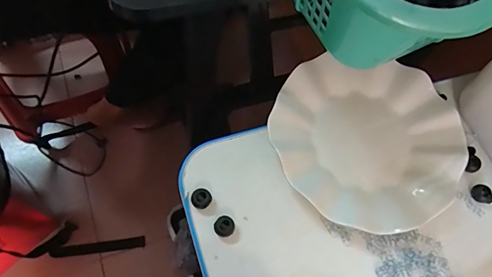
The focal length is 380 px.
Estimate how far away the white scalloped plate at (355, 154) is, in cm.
37.1
